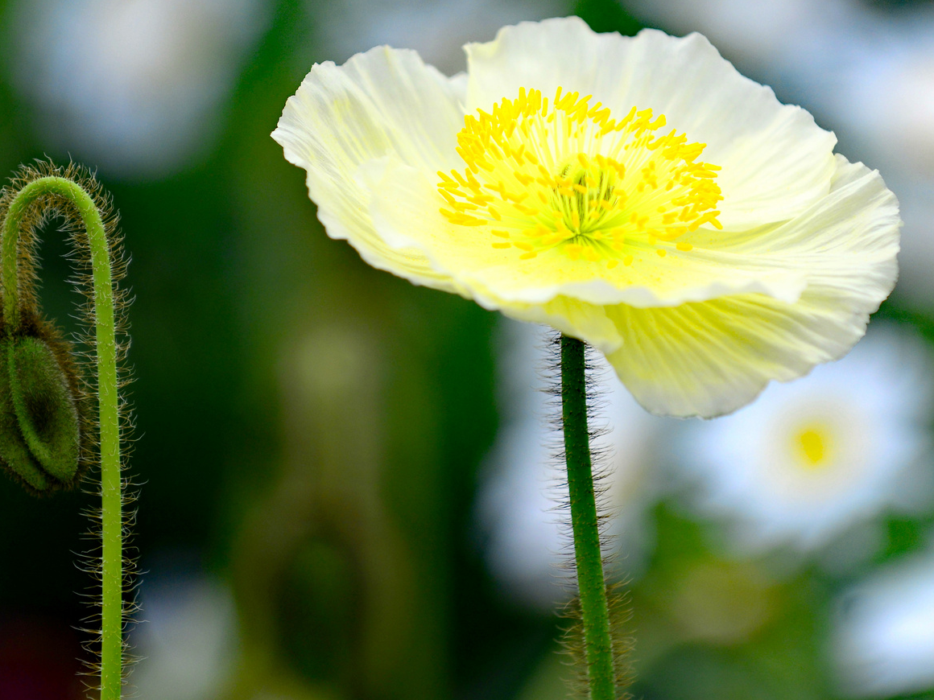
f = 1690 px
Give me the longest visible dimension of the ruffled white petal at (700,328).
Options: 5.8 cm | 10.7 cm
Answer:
5.8 cm
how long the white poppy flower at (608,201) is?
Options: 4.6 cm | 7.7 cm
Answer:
7.7 cm
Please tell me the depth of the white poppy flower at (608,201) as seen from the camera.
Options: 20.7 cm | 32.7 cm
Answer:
20.7 cm
